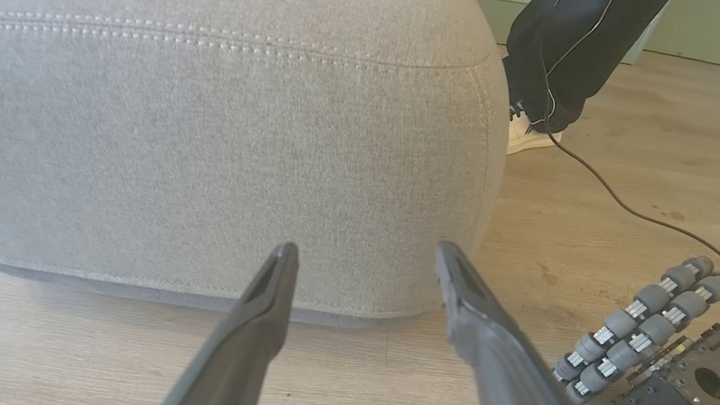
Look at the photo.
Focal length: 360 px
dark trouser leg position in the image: column 583, row 31
